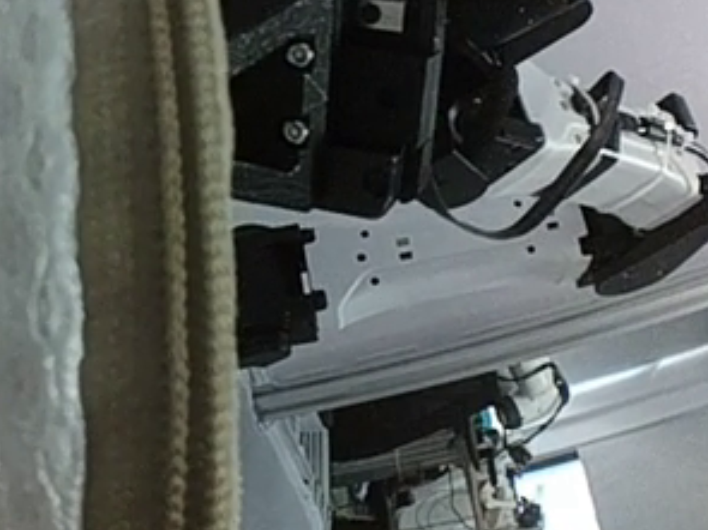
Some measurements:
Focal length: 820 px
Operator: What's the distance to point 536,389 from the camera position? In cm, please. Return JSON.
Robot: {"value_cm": 223}
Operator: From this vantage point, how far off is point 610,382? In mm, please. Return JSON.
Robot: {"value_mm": 5675}
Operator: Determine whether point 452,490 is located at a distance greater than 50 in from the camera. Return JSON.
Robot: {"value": true}
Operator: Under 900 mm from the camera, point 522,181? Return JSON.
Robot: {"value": true}
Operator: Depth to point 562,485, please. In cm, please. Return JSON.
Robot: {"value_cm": 522}
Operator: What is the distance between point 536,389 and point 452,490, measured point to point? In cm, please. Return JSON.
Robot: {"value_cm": 118}
